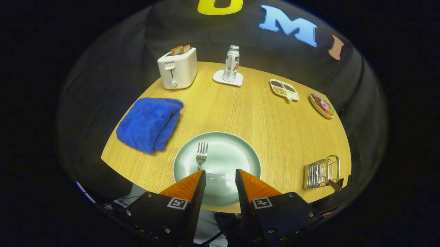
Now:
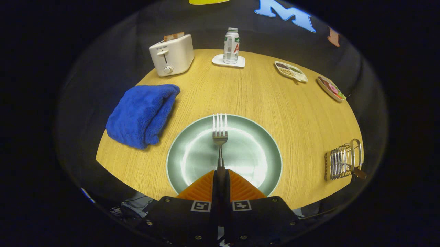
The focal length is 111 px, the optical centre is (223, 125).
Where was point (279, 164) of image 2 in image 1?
[259, 174]
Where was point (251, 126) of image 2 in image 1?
[239, 142]
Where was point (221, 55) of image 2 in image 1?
[222, 72]
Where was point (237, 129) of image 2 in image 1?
[227, 143]
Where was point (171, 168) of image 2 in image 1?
[175, 170]
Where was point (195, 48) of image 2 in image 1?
[198, 62]
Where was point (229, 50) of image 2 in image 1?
[229, 69]
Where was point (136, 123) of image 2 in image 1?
[148, 133]
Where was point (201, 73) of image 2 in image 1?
[203, 90]
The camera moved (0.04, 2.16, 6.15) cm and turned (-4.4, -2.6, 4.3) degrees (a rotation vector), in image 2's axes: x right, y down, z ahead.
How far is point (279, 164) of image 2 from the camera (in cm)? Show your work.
In image 1: (259, 174)
Lens distortion: too large to triangulate
Depth by eye ≈ 17.0 cm
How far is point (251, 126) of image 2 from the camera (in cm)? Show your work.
In image 1: (239, 142)
Lens distortion: small
With the camera's turn undone = (239, 142) rotated by (4.4, 2.6, -4.3) degrees = (245, 132)
Shift in x = 245 - 251 = -6 px, too small to triangulate
Depth by eye ≈ 21.1 cm
